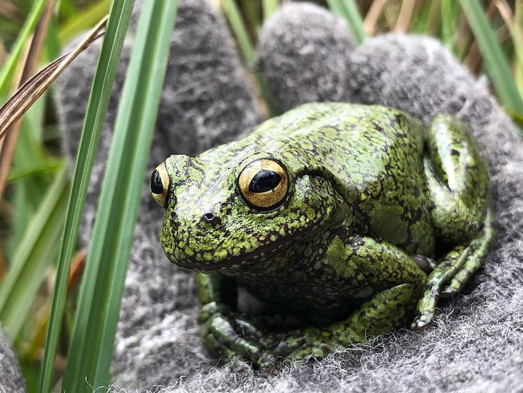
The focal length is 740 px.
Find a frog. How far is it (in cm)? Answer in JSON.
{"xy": [325, 227], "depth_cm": 8.6}
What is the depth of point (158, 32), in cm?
9.1
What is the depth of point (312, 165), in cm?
8.3
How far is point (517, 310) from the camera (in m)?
0.079
